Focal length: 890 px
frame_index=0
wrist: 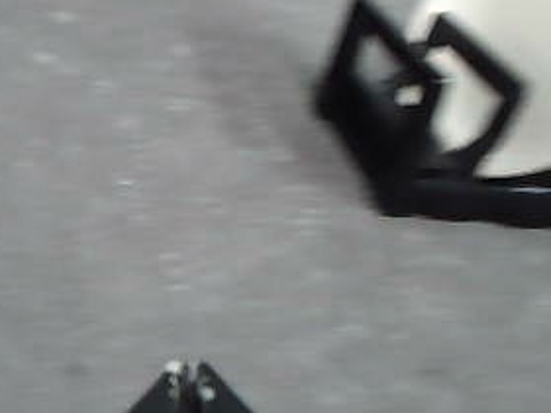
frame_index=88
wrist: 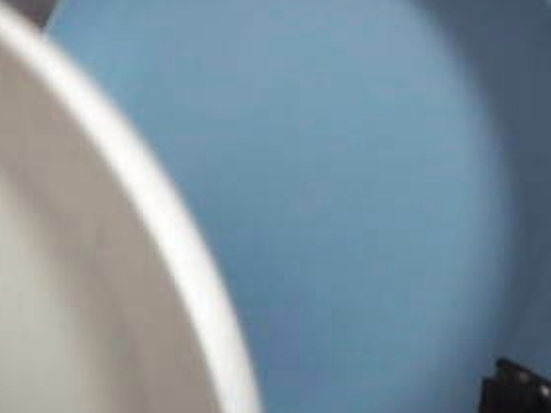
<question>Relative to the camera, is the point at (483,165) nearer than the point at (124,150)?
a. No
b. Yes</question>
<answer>a</answer>
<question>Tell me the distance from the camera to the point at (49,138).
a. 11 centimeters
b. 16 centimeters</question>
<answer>b</answer>
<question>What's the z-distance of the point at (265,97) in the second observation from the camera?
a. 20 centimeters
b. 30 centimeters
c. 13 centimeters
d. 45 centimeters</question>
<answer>b</answer>
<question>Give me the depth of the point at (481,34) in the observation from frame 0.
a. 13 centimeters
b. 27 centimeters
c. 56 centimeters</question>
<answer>c</answer>
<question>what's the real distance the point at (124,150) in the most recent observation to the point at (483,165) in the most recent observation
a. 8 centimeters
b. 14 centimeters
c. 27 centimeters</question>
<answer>b</answer>
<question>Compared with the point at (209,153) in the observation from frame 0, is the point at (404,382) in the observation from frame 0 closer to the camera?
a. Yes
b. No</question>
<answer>a</answer>
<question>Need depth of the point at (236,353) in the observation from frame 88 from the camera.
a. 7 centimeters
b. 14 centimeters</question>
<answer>b</answer>
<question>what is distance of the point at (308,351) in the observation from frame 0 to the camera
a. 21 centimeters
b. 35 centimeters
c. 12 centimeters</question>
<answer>b</answer>
